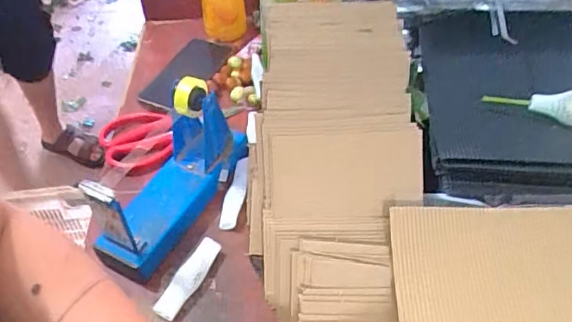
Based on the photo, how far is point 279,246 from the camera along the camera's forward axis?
478mm

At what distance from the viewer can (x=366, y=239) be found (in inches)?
18.62

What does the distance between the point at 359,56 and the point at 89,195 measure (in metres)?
0.295

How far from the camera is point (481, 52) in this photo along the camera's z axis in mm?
571

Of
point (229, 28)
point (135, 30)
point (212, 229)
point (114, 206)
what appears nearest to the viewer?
point (114, 206)

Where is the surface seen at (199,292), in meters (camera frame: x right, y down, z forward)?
(-0.085, 0.130, 0.502)

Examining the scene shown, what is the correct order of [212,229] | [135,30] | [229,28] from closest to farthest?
[212,229], [229,28], [135,30]

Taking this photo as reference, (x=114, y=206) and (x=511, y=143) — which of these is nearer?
(x=114, y=206)

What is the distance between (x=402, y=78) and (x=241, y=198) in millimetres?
205

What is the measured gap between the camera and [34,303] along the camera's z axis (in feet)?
0.949

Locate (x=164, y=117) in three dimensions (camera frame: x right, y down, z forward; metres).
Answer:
(-0.156, -0.056, 0.659)

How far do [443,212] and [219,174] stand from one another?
23.9 centimetres

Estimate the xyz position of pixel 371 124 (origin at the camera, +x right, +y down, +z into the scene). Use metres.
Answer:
(0.080, -0.034, 0.497)

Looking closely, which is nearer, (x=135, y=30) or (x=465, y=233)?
(x=465, y=233)

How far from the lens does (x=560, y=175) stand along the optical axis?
18.03 inches

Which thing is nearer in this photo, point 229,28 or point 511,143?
point 511,143

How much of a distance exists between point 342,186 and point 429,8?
0.799 feet

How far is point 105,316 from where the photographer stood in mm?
301

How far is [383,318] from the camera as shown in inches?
17.09

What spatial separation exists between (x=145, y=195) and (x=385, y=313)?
28.1cm

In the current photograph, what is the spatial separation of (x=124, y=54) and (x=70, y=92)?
0.277 m

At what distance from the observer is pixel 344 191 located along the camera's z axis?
0.488 m

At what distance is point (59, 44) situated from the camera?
211.0 cm
